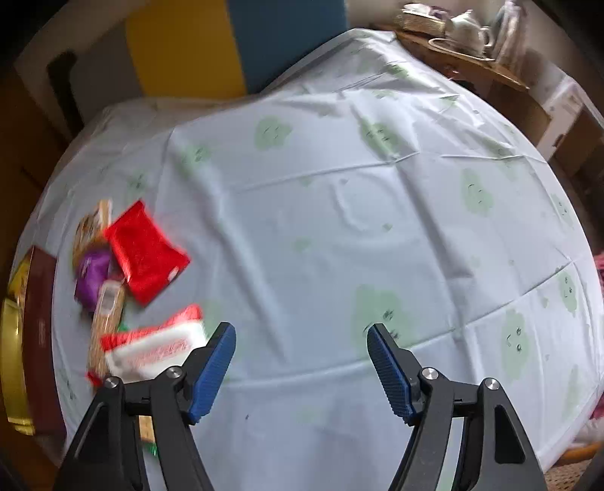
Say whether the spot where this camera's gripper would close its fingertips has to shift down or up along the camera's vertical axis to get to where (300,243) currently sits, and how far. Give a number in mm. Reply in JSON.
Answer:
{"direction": "up", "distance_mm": 52}

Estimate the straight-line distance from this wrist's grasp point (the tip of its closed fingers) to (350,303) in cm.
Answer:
4.9

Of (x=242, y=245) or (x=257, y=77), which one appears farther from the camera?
(x=257, y=77)

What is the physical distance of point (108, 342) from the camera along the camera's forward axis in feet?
0.418

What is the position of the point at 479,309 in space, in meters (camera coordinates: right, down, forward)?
(0.145, 0.037, 0.145)

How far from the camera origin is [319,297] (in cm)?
16.6

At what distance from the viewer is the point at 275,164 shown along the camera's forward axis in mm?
222

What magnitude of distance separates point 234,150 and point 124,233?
0.509ft

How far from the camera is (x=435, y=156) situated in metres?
0.208

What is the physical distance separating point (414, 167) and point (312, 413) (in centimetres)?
23.8

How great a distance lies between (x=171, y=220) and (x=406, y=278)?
0.225 meters

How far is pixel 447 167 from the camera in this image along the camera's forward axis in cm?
20.2

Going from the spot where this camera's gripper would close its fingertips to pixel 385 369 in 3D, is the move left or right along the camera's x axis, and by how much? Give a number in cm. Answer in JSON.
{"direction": "right", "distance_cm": 3.5}

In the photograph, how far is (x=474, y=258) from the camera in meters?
0.162

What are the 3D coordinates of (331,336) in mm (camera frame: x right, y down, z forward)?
(21, 50, 154)

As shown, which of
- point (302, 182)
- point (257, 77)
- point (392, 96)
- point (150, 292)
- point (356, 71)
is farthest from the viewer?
point (257, 77)

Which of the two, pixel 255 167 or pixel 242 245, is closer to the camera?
pixel 242 245

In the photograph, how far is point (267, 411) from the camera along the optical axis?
0.136m

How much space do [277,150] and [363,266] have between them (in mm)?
156

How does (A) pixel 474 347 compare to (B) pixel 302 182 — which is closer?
(A) pixel 474 347

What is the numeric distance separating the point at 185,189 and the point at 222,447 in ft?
0.814

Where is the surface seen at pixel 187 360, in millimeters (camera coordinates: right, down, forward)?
(-45, 39, 79)

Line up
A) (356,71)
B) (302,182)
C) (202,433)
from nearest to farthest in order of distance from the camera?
(202,433) < (302,182) < (356,71)

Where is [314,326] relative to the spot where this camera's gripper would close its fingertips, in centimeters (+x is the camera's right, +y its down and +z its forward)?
(0.9, 0.7, 2.9)

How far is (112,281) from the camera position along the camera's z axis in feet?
0.552

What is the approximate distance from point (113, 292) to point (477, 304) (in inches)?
12.42

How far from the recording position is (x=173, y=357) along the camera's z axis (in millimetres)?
134
